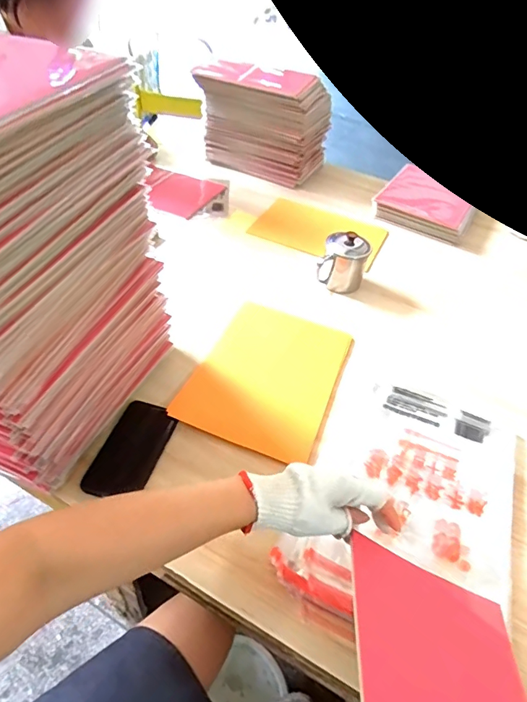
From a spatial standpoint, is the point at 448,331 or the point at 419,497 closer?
the point at 419,497

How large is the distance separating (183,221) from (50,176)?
688mm

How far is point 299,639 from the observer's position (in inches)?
18.85

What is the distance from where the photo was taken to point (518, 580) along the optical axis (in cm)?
55.2

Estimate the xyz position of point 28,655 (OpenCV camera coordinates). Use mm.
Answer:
(-550, 711, 1057)

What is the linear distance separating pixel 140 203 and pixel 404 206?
31.83 inches

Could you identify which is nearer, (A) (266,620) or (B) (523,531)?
(A) (266,620)

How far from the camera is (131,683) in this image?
0.49 m

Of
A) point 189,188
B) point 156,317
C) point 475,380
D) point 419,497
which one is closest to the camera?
point 419,497

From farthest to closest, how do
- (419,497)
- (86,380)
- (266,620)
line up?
(419,497) > (86,380) > (266,620)

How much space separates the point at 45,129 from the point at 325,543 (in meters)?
0.50

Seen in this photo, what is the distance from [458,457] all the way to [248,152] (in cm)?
94.6

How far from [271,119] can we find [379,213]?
1.207 feet

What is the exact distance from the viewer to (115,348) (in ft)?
1.91

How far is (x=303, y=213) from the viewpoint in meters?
1.08

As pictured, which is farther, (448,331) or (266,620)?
(448,331)

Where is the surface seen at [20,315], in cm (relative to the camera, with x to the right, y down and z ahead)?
(-20.9, -3.1, 38.8)

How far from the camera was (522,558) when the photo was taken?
0.57 metres

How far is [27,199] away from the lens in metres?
0.35

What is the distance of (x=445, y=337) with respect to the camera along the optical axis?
888 mm

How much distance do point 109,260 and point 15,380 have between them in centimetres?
17.0

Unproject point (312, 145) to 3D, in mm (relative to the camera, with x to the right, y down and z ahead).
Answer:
(134, -559, 1231)

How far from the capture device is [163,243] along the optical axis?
98.2 cm
